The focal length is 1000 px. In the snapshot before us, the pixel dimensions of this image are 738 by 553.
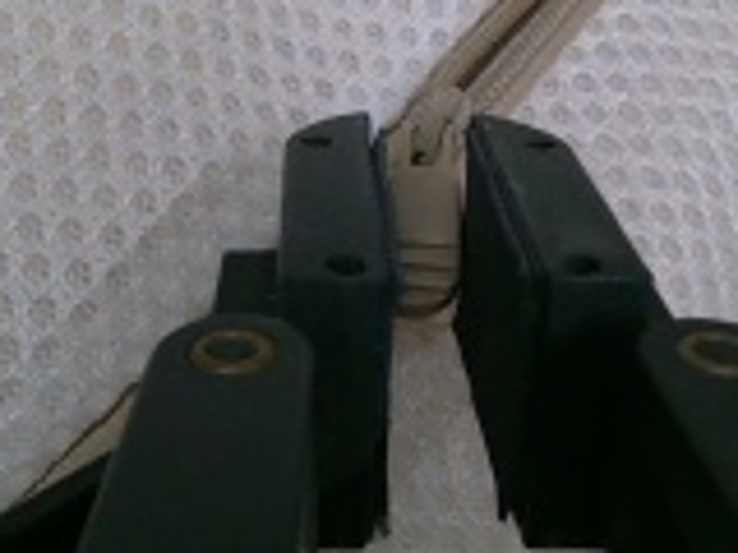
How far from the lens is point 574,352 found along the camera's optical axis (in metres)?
0.077

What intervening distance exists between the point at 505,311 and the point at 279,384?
0.079 ft

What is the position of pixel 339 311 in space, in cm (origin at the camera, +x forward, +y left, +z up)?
(7.7, 0.2, -0.3)

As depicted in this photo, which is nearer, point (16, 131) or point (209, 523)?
point (209, 523)

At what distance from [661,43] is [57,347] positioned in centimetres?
8.8

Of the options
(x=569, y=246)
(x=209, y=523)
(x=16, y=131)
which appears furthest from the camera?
(x=16, y=131)

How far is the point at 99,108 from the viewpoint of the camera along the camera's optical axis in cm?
12.1

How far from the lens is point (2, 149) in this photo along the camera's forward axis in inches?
4.64

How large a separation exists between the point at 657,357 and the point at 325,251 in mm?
26

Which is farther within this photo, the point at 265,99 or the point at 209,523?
the point at 265,99

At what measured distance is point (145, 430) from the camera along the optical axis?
64mm

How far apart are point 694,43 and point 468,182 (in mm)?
56

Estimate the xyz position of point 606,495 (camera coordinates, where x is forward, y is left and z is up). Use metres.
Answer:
(0.080, -0.019, -0.017)

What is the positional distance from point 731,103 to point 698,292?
2.7cm

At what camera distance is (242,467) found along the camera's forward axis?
61 millimetres

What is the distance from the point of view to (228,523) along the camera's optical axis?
57 mm

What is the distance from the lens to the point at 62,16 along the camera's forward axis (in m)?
0.122

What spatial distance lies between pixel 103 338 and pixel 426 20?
58 mm

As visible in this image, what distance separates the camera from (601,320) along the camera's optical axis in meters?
0.077

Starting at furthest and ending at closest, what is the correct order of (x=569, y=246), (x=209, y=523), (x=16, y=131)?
1. (x=16, y=131)
2. (x=569, y=246)
3. (x=209, y=523)

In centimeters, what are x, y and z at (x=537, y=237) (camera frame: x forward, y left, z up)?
(8.1, -1.4, 0.3)

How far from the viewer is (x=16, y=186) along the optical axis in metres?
0.118
